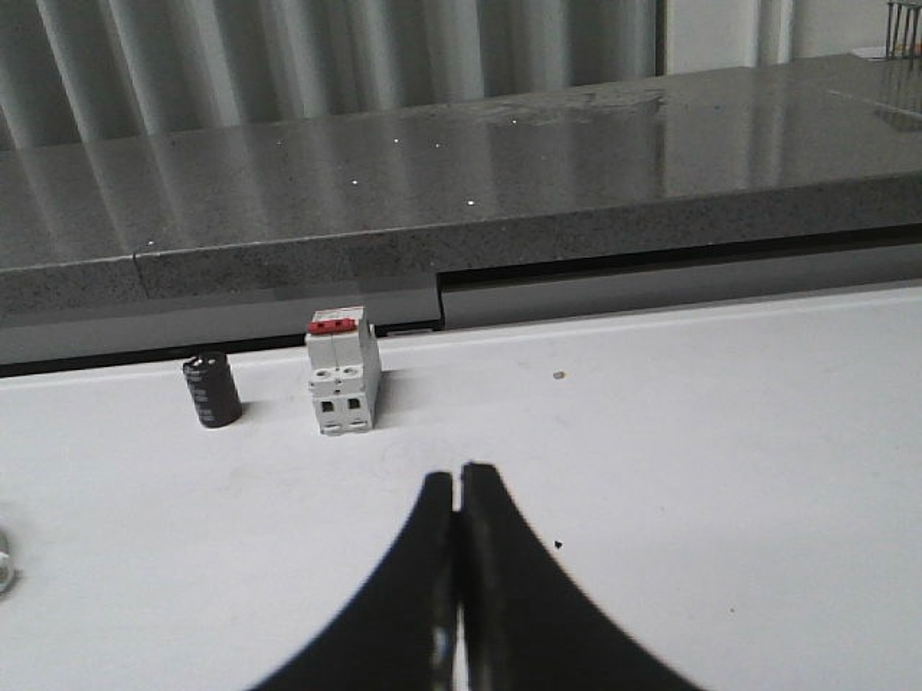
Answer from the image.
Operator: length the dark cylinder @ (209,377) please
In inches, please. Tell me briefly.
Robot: The object referred to as the dark cylinder @ (209,377) is roughly 2.0 inches long.
